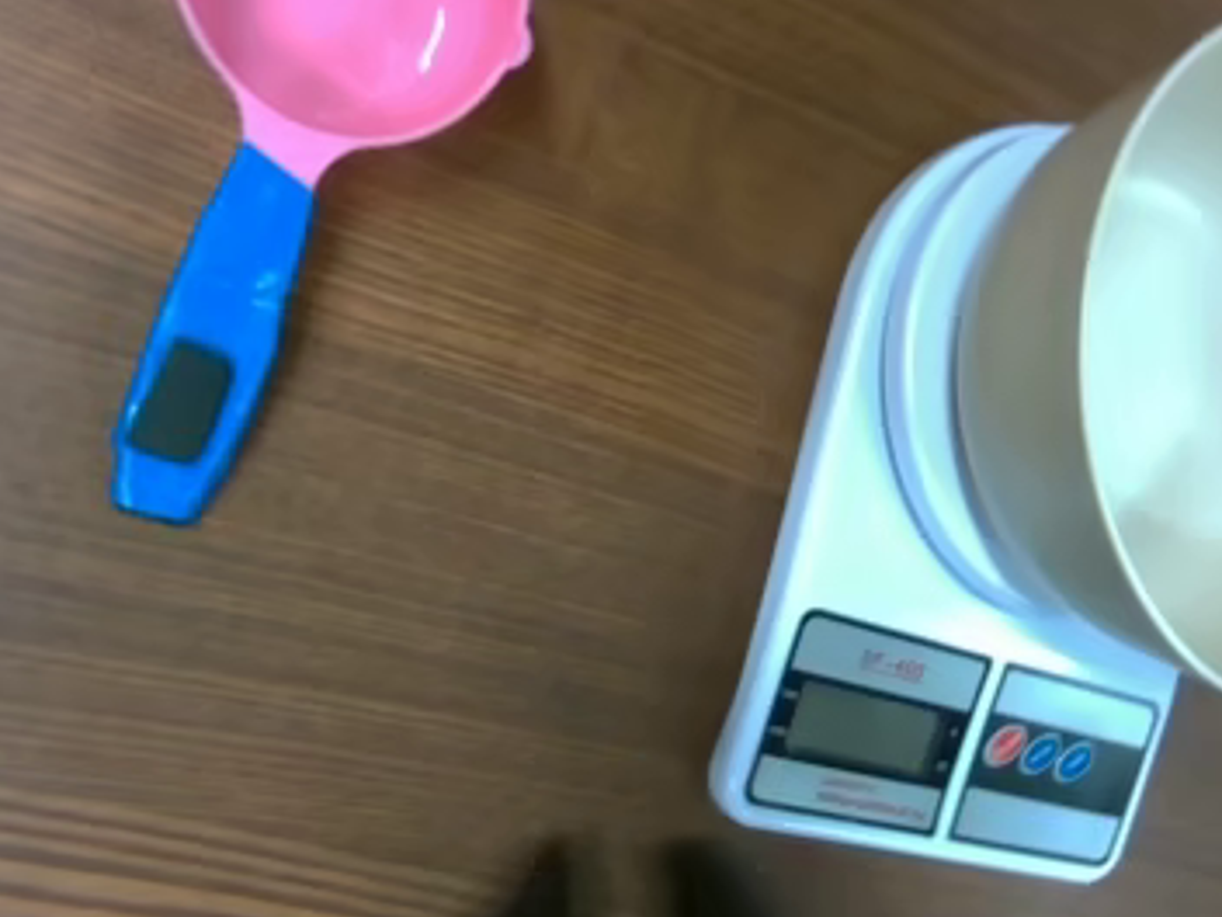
Once the photo is flipped left to right, which side of the frame holds the white scale seen at (942, 734), left or right?
=> left
If one sentence says the white scale seen at (942, 734) is not left of centre and another says the white scale seen at (942, 734) is not right of centre, which sentence is wrong, the second or the first?
=> the second
Would the blue handle be on the right or left hand side of a person facing the camera head-on?
=> right
